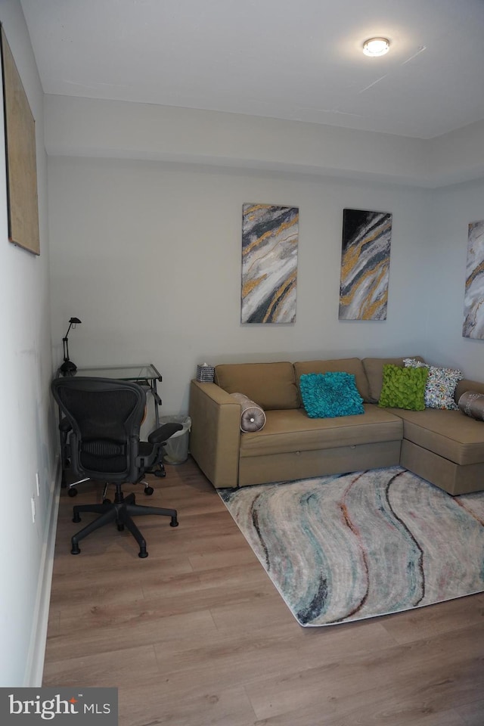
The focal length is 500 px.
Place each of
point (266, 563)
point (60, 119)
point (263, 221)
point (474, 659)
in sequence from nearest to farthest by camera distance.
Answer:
1. point (474, 659)
2. point (266, 563)
3. point (60, 119)
4. point (263, 221)

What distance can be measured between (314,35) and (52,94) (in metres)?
1.84

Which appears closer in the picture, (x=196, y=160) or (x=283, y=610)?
(x=283, y=610)

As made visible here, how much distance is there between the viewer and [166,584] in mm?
2535

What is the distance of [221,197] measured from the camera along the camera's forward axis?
13.8ft

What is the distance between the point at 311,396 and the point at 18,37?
298 cm

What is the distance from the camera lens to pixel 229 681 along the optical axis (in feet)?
6.38

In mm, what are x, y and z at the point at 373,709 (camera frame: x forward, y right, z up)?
(1824, 481, -1270)

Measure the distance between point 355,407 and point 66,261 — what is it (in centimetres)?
259

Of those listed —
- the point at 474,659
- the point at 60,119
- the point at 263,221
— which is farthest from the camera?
the point at 263,221

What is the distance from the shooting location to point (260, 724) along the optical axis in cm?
176

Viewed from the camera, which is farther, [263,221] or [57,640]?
[263,221]

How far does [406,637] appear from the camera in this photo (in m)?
2.20

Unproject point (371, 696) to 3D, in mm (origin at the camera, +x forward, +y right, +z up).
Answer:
(1883, 490, -1260)

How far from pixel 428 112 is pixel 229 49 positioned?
169 centimetres

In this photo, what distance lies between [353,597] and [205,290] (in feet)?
8.79

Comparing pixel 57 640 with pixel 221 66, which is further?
pixel 221 66

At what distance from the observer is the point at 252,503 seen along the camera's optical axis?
3.45 metres

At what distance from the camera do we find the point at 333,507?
3387 mm

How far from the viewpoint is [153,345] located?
4.18m

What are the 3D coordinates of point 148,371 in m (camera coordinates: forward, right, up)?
(4.02, -0.75, -0.07)

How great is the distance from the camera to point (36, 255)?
2.69 metres

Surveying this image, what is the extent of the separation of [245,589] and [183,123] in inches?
122
